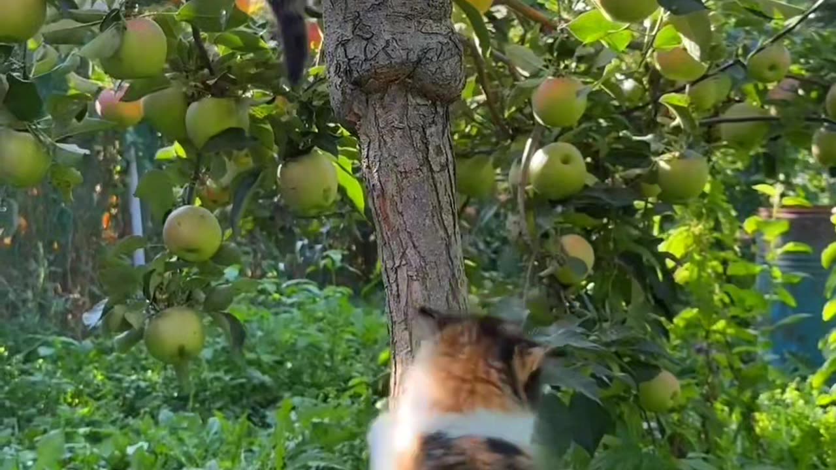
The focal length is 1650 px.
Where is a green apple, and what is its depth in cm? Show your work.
Position in the image: (139, 51)
Endpoints: (115, 78), (159, 25)
Span in pixels = √((159 - 115)² + (78 - 25)²) = 69 px
Actual span ≈ 7.8 cm
Distance = focal length × actual span / span in pixels = 1650 × 7.8 / 69 = 186.5 cm
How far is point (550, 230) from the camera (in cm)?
233.5
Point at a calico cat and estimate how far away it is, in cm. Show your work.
Position in the image: (464, 401)
Endpoints: (396, 469), (524, 337)
Span in pixels = √((524 - 396)² + (469 - 337)²) = 184 px
Actual span ≈ 13.5 cm
Distance = focal length × actual span / span in pixels = 1650 × 13.5 / 184 = 121.1 cm
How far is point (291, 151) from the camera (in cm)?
207.1
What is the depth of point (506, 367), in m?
1.216
